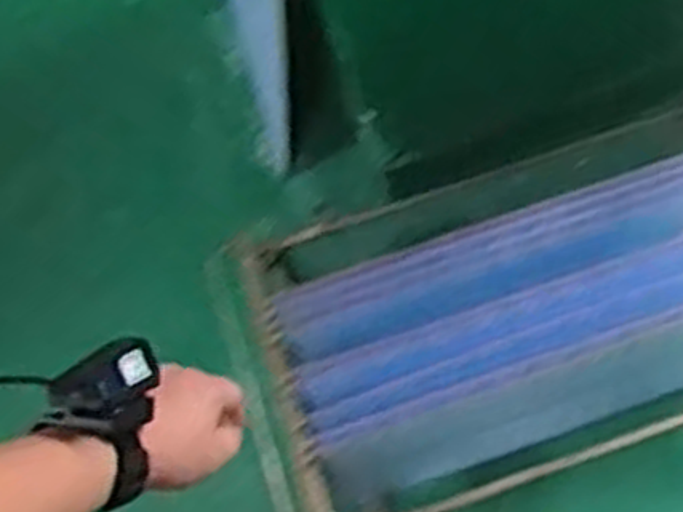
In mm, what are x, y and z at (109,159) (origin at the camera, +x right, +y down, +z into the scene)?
(-331, -139, 1738)

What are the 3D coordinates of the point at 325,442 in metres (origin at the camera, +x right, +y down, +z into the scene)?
(-0.017, 0.209, 1.276)

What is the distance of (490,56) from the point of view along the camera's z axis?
136.9 cm

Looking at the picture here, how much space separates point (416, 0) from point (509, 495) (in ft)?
1.99

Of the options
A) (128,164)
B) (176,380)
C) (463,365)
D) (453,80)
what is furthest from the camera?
(128,164)

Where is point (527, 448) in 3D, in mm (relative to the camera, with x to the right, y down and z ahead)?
(229, 240, 1380)

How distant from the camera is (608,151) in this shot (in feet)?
4.74

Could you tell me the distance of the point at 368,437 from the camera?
4.200ft

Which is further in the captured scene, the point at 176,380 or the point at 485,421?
the point at 485,421

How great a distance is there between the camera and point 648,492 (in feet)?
4.46

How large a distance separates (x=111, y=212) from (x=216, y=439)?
107.2 cm

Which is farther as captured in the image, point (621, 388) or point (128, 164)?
point (128, 164)

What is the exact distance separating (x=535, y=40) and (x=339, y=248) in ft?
1.17

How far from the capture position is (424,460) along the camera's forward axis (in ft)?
4.37

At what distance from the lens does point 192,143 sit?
171.2 centimetres

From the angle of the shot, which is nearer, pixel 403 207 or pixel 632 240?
pixel 632 240

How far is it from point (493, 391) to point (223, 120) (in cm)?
63.3

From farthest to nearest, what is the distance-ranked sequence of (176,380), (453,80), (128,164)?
(128,164) → (453,80) → (176,380)

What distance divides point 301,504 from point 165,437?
60.3 centimetres

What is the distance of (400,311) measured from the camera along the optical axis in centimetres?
131.1

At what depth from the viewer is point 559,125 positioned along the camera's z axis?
4.999 ft

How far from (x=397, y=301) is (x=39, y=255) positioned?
73.7cm

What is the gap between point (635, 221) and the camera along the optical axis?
1.29m
